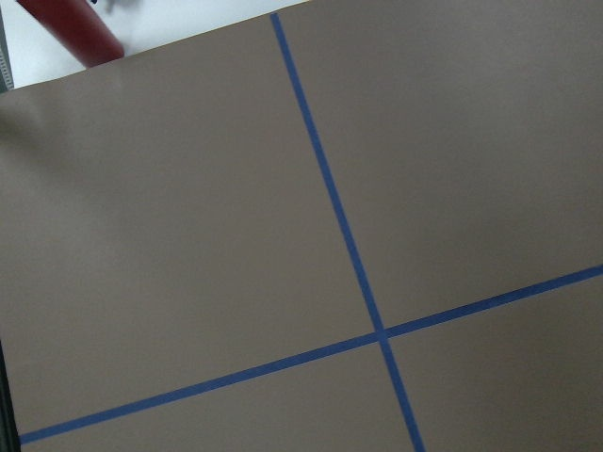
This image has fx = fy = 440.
What depth would a depth sensor at the camera report for pixel 87,142? -> It's 20.2 inches away.
Pixel 365,42: more than 8 inches from the lens or not? Answer yes or no. -> Yes
how far between pixel 12,248 and pixel 467,302 -> About 19.9 inches, straight-line.
Assess if pixel 12,248 is at a larger distance from the camera than pixel 140,26. Answer yes or no. -> No
Depth of pixel 600,383 from the viewer? -> Pixel 600,383 sits about 16.9 inches away.
How far is pixel 467,302 from me, looking through this camera? -> The depth is 17.8 inches.
Roughly how far is pixel 87,142 from pixel 102,327 in the actual scene? -> Just about 8.5 inches.
How much distance separates the camera from pixel 102,327? -> I'd estimate 18.7 inches.
